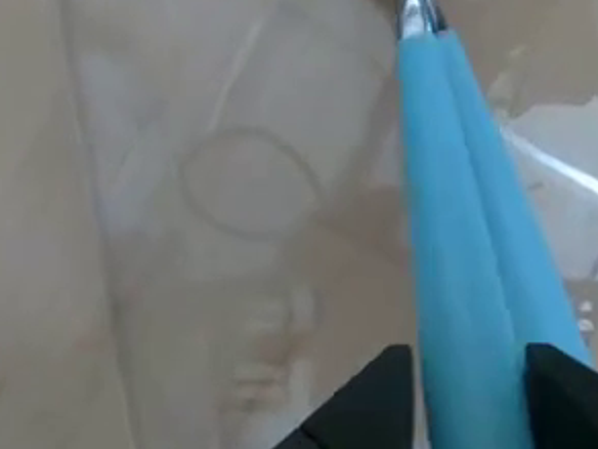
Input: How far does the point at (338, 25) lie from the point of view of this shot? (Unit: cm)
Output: approximately 16.1 cm
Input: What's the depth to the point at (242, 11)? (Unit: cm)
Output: approximately 16.5 cm
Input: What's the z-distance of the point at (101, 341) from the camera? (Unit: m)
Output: approximately 0.169 m
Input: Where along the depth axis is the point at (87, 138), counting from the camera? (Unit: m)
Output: approximately 0.171 m
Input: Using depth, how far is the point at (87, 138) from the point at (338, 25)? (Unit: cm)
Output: approximately 6.7 cm
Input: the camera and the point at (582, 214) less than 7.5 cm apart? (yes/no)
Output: no
